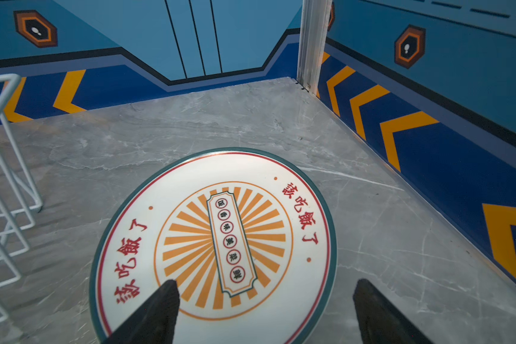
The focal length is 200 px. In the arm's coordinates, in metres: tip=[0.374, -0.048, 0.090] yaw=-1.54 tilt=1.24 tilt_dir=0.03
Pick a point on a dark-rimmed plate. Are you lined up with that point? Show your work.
Dark-rimmed plate: pixel (212, 249)
Spot straight below the gripper: (268, 315)
Gap right in the picture ~ -0.044 m
Gap up in the picture ~ 0.043 m
Picture right, in the arm's axes = (cos(yaw), sin(yaw)) = (cos(-1.54), sin(-1.54)) = (0.031, -1.000)
Picture up, in the arm's axes = (-sin(yaw), cos(yaw)) = (1.000, 0.031)
Move = gap right * picture right + gap up * picture up = -0.044 * (0.031, -1.000) + 0.043 * (1.000, 0.031) = (0.042, 0.045) m
New position = tip + move = (0.374, -0.048) + (0.042, 0.045) = (0.416, -0.003) m
Distance to move = sqrt(0.042**2 + 0.045**2) = 0.062 m
Lined up (within 0.02 m)? 0.062 >= 0.02, so no
